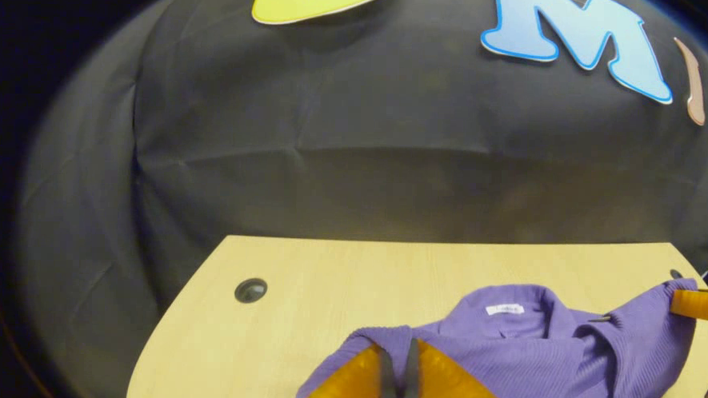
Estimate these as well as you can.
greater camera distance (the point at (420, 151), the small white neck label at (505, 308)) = the point at (420, 151)
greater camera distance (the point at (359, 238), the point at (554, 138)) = the point at (359, 238)
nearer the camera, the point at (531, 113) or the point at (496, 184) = the point at (531, 113)
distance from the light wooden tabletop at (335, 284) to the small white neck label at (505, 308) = 25.8 cm
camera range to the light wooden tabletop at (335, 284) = 38.3 cm
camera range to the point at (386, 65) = 34.6 cm
